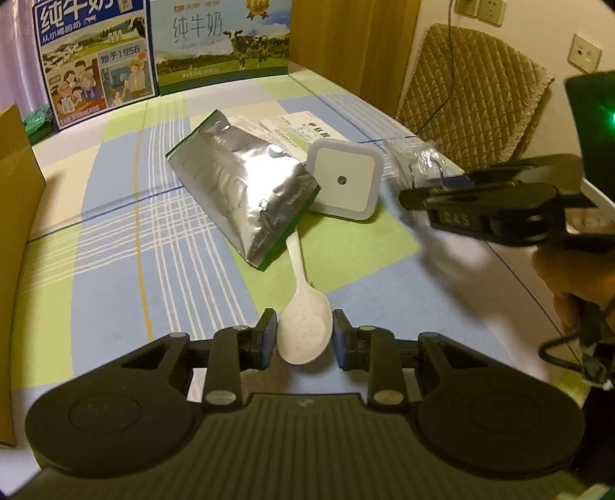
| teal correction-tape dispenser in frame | nope |
| camera range to the white square night light | 9.2 in |
| crinkled silver pouch position in the image | [246, 196] |
